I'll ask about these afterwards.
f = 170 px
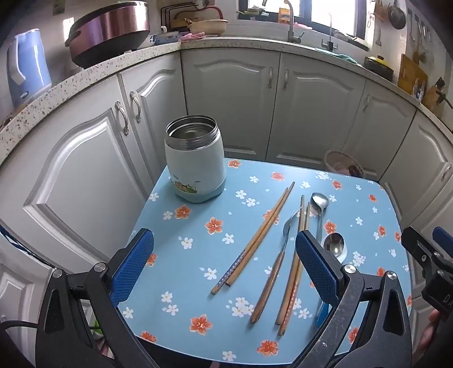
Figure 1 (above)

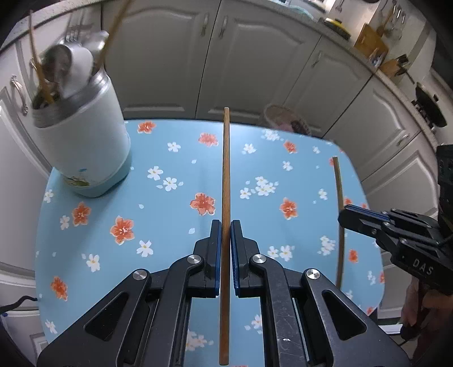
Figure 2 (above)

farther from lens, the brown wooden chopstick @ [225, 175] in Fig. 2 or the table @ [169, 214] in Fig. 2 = the table
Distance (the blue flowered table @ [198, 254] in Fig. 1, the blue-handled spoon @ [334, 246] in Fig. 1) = 9 inches
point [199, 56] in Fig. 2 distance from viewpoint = 23 inches
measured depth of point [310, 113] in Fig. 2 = 36 inches
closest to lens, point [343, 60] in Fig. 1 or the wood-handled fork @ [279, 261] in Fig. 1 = the wood-handled fork @ [279, 261] in Fig. 1
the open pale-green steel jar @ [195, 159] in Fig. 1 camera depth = 10 inches
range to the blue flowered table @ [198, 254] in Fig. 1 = 10 inches
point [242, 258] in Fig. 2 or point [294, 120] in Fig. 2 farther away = point [294, 120] in Fig. 2
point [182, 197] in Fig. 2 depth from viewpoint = 8 inches
